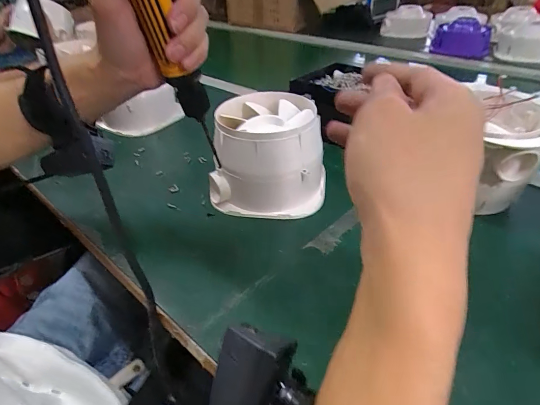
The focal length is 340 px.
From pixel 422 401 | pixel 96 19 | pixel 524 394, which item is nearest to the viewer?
pixel 422 401

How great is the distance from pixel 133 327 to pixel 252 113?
324 mm

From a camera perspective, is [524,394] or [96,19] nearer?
[524,394]

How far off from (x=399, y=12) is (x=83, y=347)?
1.052 m

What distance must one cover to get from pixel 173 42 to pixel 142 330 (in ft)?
1.214

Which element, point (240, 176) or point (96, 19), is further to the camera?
point (240, 176)

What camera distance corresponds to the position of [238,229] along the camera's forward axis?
0.370 meters

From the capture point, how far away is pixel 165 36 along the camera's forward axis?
27.3 cm

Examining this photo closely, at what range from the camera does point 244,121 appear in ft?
1.299

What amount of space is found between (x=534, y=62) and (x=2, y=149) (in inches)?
38.01

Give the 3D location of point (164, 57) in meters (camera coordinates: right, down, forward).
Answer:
(-0.088, -0.121, 0.285)

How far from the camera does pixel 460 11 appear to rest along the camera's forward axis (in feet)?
2.859

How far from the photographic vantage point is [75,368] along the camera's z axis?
1.236 ft

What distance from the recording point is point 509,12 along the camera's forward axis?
0.847m

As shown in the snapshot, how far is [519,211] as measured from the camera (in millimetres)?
366

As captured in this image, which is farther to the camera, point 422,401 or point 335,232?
point 335,232

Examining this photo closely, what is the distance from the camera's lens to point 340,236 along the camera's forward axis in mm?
349

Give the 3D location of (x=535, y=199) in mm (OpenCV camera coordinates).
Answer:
(295, -3, 379)

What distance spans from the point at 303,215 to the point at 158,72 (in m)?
0.202

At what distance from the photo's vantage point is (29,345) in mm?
397

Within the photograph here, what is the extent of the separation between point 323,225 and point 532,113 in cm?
24.4

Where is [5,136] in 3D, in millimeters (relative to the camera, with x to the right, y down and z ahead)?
(-271, -68, 350)

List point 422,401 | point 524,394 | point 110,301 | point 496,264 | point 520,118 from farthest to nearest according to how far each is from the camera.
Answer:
point 110,301 > point 520,118 > point 496,264 > point 524,394 > point 422,401
